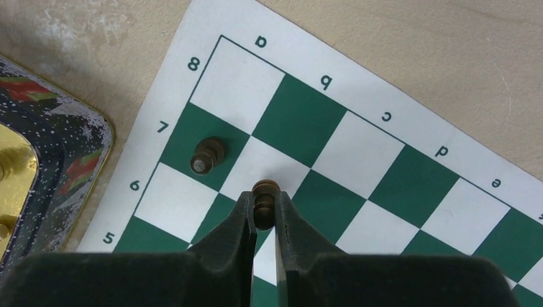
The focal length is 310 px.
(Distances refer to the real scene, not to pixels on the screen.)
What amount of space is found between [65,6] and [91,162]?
7.7cm

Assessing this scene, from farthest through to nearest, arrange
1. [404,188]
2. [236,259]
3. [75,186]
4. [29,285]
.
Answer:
1. [404,188]
2. [75,186]
3. [236,259]
4. [29,285]

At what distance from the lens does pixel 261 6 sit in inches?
6.02

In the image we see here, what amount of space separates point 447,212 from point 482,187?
2.3 centimetres

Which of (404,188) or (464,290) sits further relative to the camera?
(404,188)

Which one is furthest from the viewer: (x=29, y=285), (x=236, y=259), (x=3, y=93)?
(x=3, y=93)

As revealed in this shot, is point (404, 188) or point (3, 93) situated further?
point (404, 188)

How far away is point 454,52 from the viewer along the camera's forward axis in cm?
15.8

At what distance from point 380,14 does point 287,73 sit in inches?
2.09

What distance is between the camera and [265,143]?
0.549 feet

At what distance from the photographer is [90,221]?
0.177 m

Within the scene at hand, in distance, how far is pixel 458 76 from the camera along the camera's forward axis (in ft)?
0.528

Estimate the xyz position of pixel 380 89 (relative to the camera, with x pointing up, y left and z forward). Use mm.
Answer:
(33, -56, 162)

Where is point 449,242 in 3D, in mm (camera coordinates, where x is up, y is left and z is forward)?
(-52, -105, 181)

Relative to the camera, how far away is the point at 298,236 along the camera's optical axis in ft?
0.291

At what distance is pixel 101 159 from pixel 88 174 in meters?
0.011

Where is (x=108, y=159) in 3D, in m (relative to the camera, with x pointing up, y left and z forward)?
(-0.004, 0.090, 0.169)

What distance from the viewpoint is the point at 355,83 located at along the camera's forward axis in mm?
161

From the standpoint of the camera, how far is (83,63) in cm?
15.9

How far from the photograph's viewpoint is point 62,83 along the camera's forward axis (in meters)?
0.161

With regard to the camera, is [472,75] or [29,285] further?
[472,75]

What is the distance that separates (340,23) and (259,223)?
104 mm

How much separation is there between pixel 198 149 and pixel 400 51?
0.367 ft
